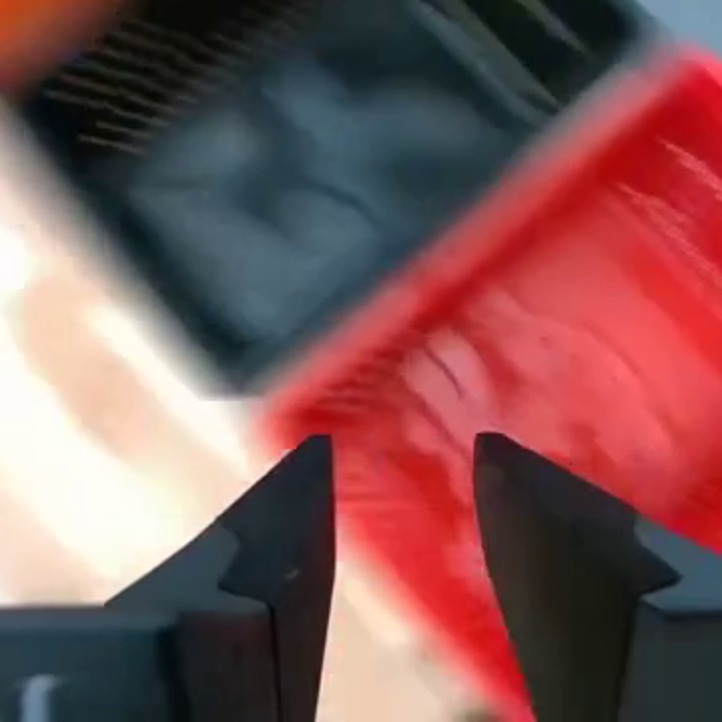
1. How far do the arm's fingertips sit from the red basket at [672, 317]?
A: 149 millimetres
B: 305 millimetres
C: 627 millimetres
D: 1287 millimetres
B
2. I'm aiming for the black basket at [279, 133]: left or right from here?
A: right
B: left
B
3. how much up/down does the arm need to go, in the gripper's frame, to face the black basket at [279, 133] straight on
A: up by 49 millimetres
B: down by 49 millimetres
A
4. Estimate how far from the lens the black basket at [279, 133] is.
A: 249 millimetres
B: 382 millimetres
B
